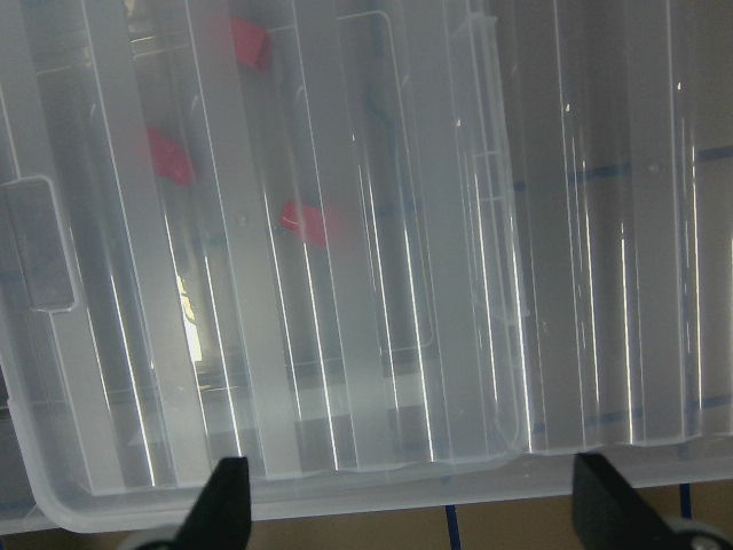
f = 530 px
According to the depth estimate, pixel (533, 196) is 49cm from the camera.
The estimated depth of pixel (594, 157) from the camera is 48cm.
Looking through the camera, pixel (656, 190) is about 48cm away.
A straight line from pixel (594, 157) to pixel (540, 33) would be 12cm long.
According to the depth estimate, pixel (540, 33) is 46cm from the camera.
